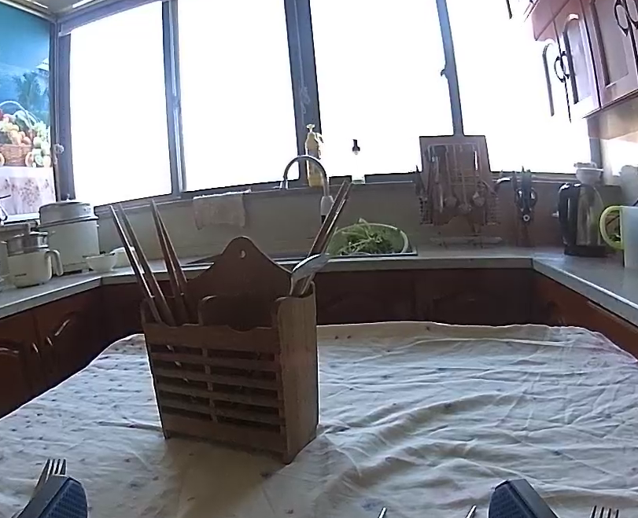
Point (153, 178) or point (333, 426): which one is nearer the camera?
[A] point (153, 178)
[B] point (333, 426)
B
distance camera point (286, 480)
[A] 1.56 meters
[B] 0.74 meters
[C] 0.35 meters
C
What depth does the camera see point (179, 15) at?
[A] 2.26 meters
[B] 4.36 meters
A
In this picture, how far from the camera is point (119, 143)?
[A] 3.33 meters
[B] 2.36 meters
B
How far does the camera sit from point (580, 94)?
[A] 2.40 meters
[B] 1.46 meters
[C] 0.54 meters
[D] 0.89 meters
B
